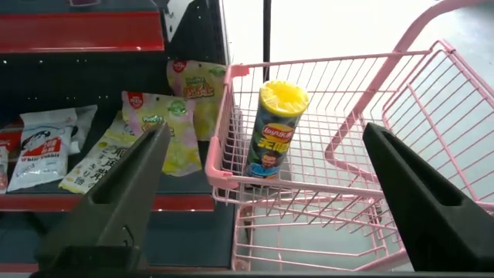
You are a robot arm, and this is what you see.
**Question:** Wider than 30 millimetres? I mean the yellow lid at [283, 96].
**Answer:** Yes.

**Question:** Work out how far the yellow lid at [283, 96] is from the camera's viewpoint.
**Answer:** 34.4 centimetres.

